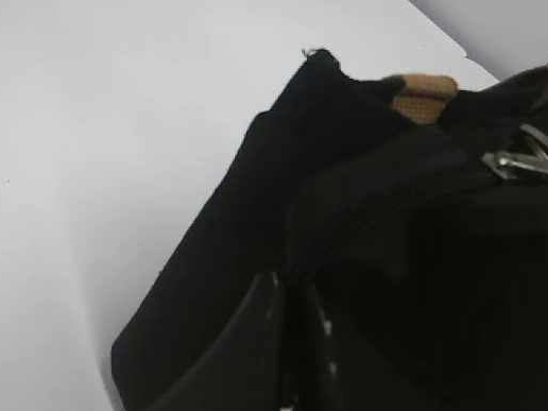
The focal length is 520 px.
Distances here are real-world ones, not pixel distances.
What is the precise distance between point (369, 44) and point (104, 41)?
1.014ft

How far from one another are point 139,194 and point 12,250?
0.075 metres

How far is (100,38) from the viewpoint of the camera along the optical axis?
1.303 ft

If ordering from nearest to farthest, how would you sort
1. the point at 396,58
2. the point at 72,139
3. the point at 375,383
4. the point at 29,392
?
1. the point at 375,383
2. the point at 29,392
3. the point at 72,139
4. the point at 396,58

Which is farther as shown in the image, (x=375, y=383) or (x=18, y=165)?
(x=18, y=165)

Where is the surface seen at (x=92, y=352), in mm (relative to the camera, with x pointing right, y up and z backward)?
(-79, -64, -237)

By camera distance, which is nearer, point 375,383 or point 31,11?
point 375,383

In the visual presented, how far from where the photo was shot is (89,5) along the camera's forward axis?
16.71 inches

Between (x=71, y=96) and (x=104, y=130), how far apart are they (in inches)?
1.42

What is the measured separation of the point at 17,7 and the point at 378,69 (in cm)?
34.2

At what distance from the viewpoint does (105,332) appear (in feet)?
0.802

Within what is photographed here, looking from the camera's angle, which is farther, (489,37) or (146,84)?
(489,37)

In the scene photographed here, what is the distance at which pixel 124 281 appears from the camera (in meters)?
0.264

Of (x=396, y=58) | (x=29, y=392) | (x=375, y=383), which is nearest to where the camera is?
(x=375, y=383)

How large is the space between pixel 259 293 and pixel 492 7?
0.728m

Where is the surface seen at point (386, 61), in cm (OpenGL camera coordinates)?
(12.5, 16.1, -56.8)

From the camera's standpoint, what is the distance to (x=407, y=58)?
1.952ft

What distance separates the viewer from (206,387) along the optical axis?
7.5 centimetres

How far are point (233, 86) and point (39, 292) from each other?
23.3 centimetres

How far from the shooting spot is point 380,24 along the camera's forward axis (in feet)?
2.105

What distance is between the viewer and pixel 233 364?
0.081 meters

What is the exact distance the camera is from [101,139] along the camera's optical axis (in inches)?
12.71

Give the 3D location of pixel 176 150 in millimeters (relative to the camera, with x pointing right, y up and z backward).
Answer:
(-64, 36, -342)
